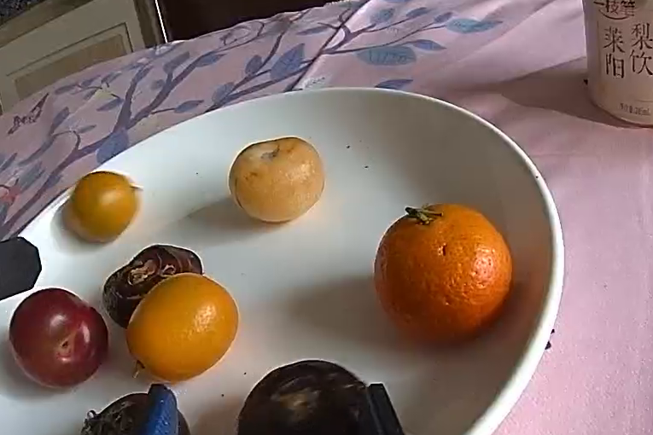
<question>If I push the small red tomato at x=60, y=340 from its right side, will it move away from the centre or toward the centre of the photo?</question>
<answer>away from the centre</answer>
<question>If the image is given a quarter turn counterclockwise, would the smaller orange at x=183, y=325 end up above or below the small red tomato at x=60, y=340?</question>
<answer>above</answer>
